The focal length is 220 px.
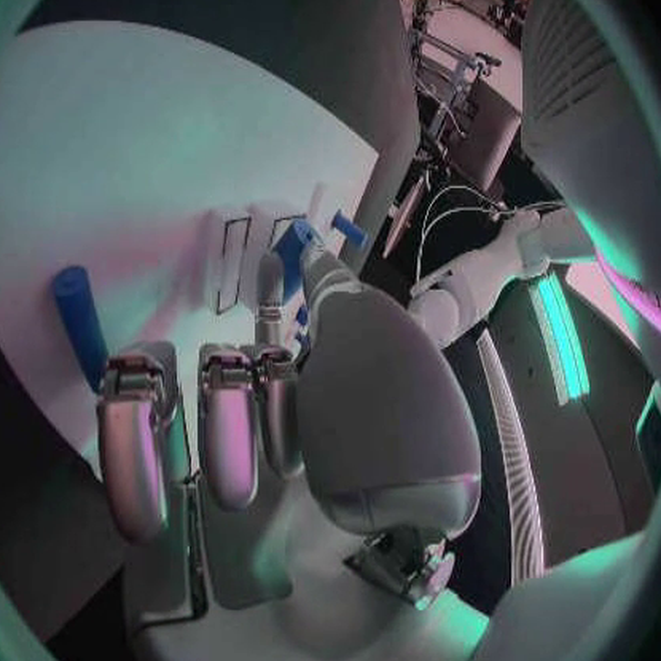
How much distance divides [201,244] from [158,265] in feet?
0.083

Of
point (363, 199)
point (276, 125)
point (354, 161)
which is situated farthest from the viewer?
point (363, 199)

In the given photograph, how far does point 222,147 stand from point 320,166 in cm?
10.1

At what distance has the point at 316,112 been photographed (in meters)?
0.115

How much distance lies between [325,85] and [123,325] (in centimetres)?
16.8

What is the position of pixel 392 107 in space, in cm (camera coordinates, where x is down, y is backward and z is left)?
(-23.9, -22.6, -9.1)

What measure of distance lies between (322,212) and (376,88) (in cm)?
12.5

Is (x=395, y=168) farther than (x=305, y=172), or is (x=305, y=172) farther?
(x=395, y=168)

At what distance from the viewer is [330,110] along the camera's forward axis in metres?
0.128

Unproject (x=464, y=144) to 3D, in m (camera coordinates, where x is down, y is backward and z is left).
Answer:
(-0.978, -1.091, -0.929)

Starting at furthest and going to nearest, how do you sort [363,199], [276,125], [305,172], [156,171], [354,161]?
1. [363,199]
2. [354,161]
3. [305,172]
4. [276,125]
5. [156,171]

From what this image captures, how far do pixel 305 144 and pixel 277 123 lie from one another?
0.108 feet

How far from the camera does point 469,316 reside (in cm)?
34.8

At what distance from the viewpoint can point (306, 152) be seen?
0.131m

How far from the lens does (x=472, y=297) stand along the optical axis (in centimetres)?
34.4

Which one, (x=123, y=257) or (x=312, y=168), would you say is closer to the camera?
(x=123, y=257)

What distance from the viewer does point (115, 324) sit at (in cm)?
6.7

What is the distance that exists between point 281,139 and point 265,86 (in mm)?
30

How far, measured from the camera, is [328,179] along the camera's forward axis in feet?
0.592

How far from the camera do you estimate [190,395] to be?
0.153m

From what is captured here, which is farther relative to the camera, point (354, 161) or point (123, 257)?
point (354, 161)

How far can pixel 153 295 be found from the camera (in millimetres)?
83

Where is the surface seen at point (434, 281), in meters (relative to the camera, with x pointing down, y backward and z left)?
(-0.071, -0.371, -0.192)
